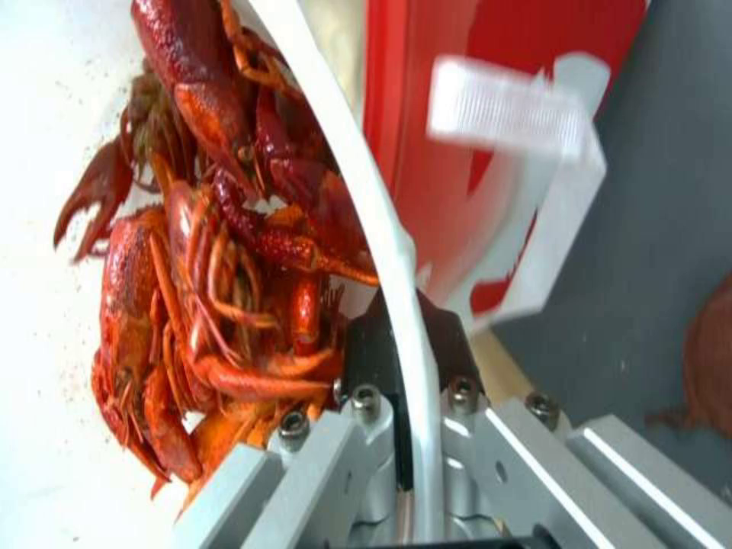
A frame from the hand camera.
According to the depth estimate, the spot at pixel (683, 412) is 32.9 cm from the camera.
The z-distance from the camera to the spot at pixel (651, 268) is 33.6 cm.
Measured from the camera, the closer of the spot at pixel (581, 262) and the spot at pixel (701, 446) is the spot at pixel (701, 446).
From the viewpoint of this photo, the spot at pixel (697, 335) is 30.6 cm away.
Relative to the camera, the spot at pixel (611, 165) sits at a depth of 35.4 cm.
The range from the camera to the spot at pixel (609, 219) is 36.0 cm.
